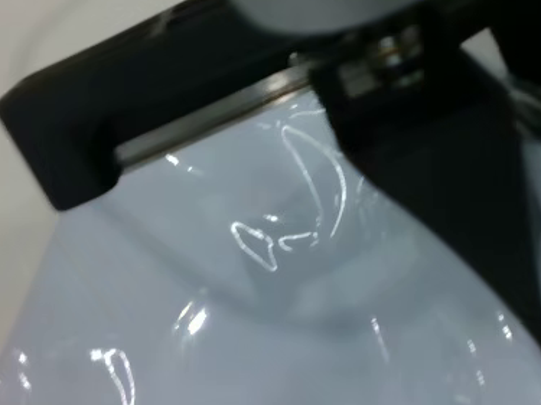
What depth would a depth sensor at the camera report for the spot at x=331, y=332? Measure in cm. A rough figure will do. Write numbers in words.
twenty-four centimetres
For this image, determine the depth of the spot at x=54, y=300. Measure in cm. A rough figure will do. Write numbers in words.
twenty-seven centimetres
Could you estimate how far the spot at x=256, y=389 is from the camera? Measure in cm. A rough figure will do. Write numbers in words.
twenty-four centimetres
